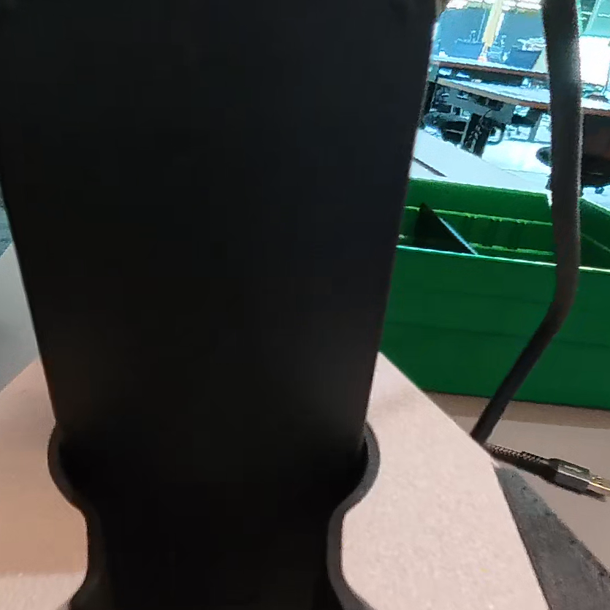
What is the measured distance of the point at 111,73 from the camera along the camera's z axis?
0.202ft

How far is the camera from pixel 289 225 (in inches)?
2.86

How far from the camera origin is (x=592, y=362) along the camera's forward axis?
0.420m

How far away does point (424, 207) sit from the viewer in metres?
0.559

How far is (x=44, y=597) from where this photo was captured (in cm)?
6.1

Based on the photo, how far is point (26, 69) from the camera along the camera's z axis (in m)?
0.060

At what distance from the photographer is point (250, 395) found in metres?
0.082
